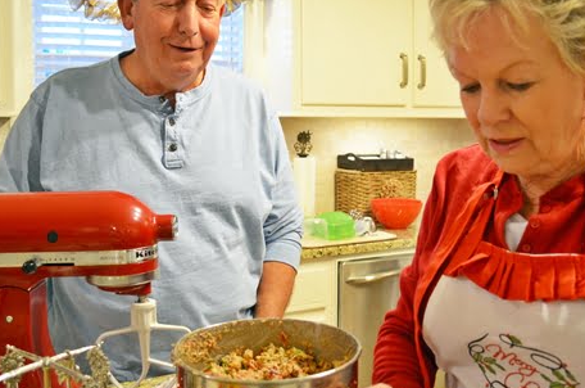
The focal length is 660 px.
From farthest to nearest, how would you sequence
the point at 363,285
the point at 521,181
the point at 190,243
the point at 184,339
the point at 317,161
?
1. the point at 317,161
2. the point at 363,285
3. the point at 190,243
4. the point at 521,181
5. the point at 184,339

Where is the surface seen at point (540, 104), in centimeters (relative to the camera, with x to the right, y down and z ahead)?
(35, -13, 92)

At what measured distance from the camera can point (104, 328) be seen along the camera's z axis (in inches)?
54.5

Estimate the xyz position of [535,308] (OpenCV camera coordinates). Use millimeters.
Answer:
(361, 170, 977)

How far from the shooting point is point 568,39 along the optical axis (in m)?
0.89

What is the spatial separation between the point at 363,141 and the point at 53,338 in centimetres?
243

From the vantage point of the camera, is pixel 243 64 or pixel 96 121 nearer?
pixel 96 121

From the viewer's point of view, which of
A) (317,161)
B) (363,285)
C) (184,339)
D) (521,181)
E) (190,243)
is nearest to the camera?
(184,339)

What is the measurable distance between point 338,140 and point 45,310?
2675 millimetres

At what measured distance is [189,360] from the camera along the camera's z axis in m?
0.88

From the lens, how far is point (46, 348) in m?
0.95

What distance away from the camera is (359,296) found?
2942mm

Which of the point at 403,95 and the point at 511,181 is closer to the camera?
the point at 511,181

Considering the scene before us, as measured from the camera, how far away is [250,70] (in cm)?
330

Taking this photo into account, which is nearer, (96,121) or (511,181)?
(511,181)

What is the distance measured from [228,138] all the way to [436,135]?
8.26 ft

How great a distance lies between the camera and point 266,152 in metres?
1.58

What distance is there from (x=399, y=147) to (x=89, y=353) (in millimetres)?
3091

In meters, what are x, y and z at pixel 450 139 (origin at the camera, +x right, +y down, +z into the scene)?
(0.94, -0.32, 3.86)

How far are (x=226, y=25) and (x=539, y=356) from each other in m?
2.63

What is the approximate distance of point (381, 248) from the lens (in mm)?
2957

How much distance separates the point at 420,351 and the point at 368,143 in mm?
2528

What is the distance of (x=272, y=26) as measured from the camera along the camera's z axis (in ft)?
10.5
